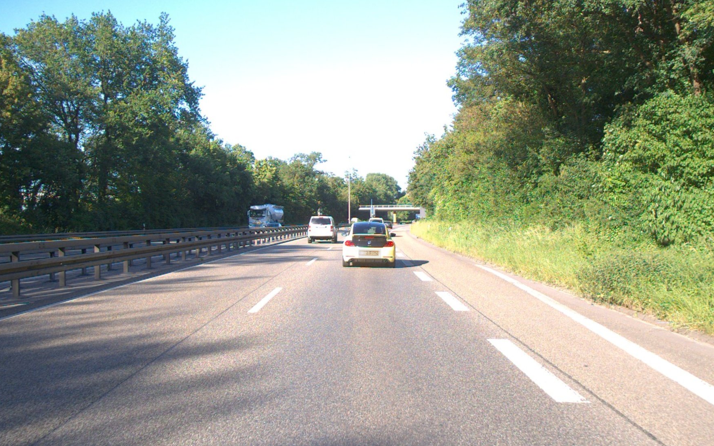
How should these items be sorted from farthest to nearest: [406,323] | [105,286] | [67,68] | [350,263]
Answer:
[67,68], [350,263], [105,286], [406,323]

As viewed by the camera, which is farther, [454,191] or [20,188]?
[454,191]

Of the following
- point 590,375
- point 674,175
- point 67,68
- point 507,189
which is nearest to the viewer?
point 590,375

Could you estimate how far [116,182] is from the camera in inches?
2559

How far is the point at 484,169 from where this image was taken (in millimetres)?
43183

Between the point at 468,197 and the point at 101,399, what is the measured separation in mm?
46960

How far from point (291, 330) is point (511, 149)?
32900 mm

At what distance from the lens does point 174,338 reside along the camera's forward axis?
836 cm

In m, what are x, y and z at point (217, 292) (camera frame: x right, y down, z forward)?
(-2.89, 1.37, 13.65)

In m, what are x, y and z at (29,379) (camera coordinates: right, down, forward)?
(-3.07, 1.40, 6.21)

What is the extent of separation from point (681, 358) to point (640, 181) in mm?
14697

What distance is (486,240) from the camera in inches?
1119

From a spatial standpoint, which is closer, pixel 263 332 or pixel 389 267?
pixel 263 332

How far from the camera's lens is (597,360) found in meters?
7.36

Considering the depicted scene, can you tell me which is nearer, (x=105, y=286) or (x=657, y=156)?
(x=105, y=286)

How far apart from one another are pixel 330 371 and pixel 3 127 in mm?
44664

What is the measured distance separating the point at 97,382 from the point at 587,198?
2377 cm

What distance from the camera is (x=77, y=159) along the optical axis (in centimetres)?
5050

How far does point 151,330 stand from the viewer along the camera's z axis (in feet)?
29.5

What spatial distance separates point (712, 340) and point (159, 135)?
63.5 metres

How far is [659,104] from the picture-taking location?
1906 cm

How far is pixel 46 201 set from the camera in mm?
49665

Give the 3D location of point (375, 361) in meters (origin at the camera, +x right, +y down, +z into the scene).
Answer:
(0.20, 1.45, 7.21)
